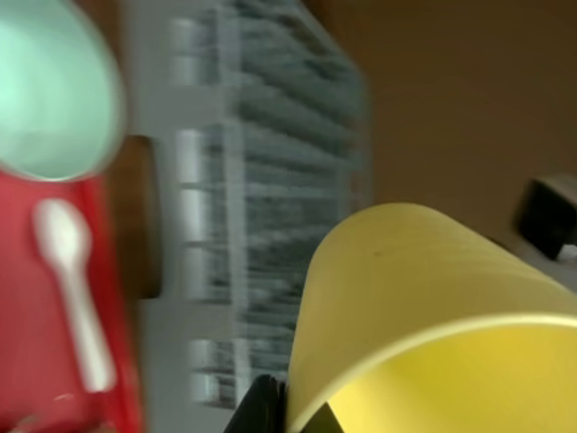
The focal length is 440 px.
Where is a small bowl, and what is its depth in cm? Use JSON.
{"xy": [24, 71], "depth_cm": 29.2}
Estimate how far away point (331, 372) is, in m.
0.071
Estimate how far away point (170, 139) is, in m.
0.380
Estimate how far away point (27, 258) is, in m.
0.298
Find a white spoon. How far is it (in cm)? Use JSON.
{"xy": [60, 222], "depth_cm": 31.5}
